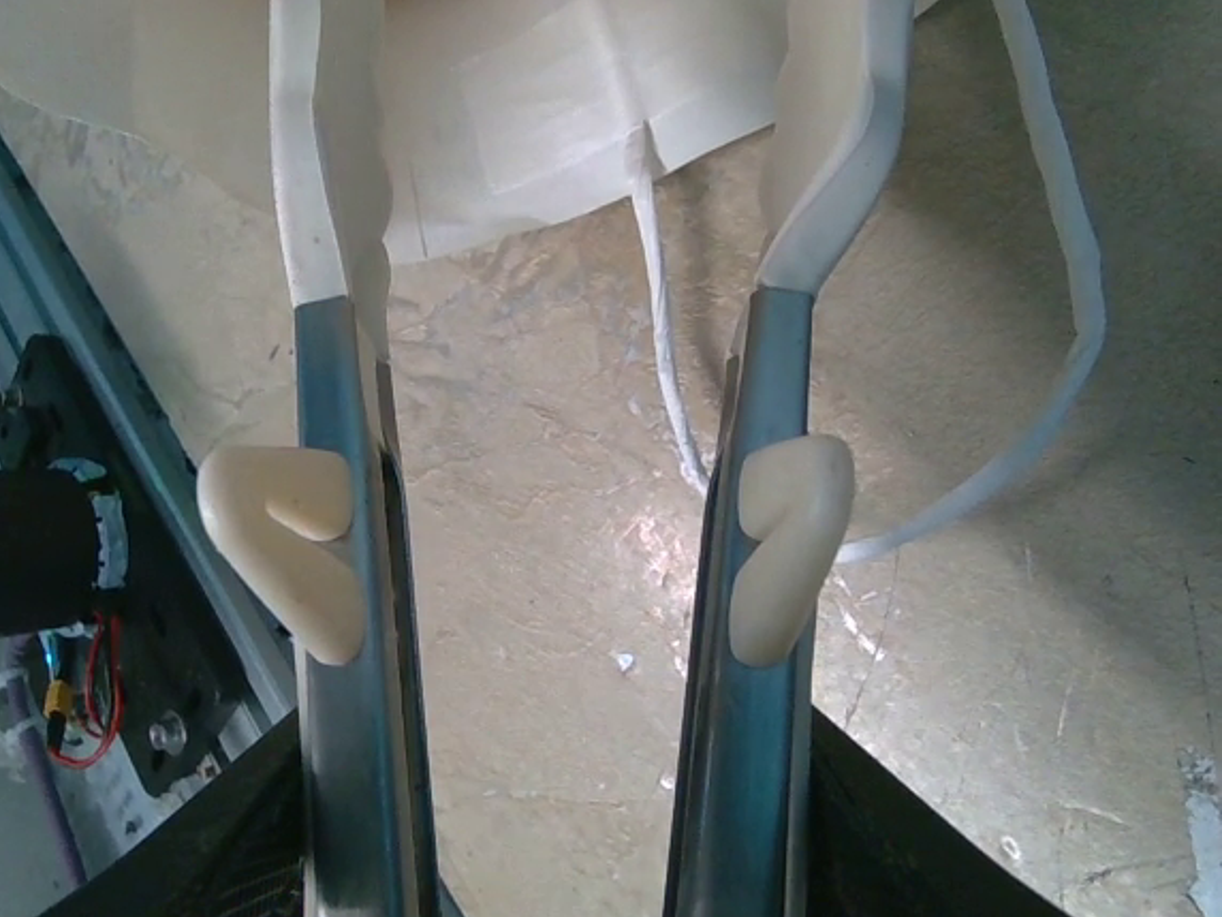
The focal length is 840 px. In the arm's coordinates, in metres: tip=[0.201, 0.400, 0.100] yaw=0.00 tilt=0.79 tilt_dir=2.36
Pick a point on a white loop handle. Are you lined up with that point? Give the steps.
White loop handle: at (1088, 317)
Going straight down, the gripper lands at: (551, 738)
Offset right in the image ≈ 0.049 m
Offset up in the image ≈ 0.056 m
Image right, in the arm's axes = (cos(yaw), sin(yaw)) = (cos(0.00), sin(0.00)) = (1.000, 0.000)
Image up, in the arm's axes = (-sin(yaw), cos(yaw)) = (0.000, 1.000)
Move = offset right · image right + offset up · image up = 0.049 · (1.000, 0.000) + 0.056 · (0.000, 1.000) = (0.049, 0.056) m
Target = tip + move = (0.201, 0.400) + (0.049, 0.056) = (0.250, 0.456) m
Length of the move = √(0.049² + 0.056²) = 0.074 m
Lined up (within 0.02 m)? 0.074 ≥ 0.02, so no
